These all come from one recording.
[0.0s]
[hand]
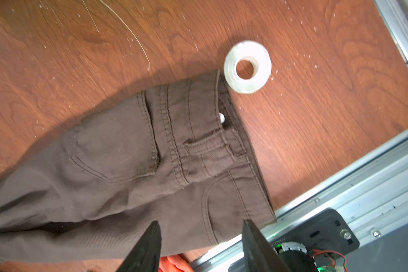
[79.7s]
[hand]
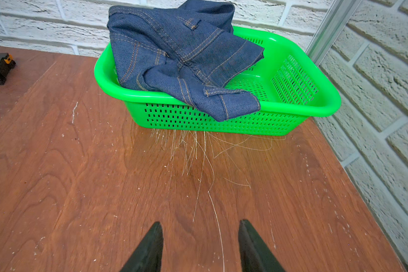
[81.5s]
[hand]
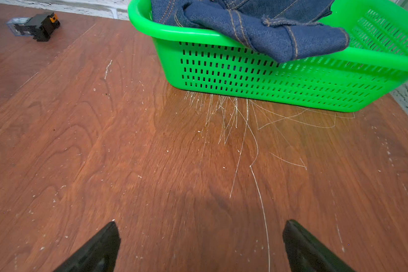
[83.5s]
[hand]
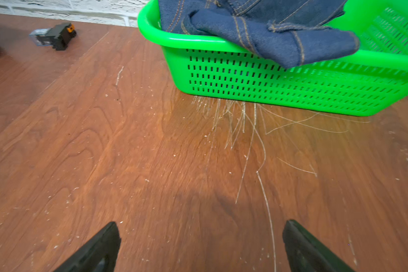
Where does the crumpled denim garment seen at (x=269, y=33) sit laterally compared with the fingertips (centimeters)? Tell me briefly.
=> About 5.6 centimetres right.
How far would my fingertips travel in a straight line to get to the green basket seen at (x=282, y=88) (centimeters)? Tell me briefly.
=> 18.9 centimetres in a straight line.
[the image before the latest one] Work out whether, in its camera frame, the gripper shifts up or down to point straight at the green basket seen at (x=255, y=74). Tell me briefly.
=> Up from the camera's view.
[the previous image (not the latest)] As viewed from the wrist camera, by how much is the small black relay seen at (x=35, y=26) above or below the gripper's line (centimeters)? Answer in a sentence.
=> Move 12.1 centimetres up.
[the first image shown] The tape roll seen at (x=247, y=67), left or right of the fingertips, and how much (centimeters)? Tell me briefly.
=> Maybe 5.3 centimetres right.
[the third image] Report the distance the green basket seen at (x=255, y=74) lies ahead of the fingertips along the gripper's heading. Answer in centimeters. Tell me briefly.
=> 15.5 centimetres or so.
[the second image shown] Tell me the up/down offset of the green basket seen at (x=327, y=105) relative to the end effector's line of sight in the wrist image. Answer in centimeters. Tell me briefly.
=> 1.7 centimetres up relative to the gripper axis.
